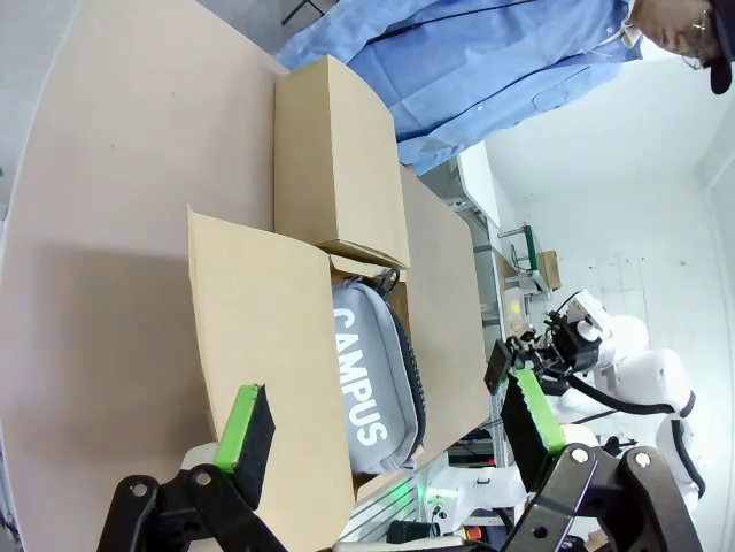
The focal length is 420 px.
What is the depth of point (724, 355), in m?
2.216
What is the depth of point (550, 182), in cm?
307.5
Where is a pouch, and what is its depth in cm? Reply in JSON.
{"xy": [369, 384], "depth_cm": 40.4}
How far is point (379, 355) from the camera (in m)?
0.412
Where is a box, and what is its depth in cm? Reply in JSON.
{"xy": [247, 332], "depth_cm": 24.4}
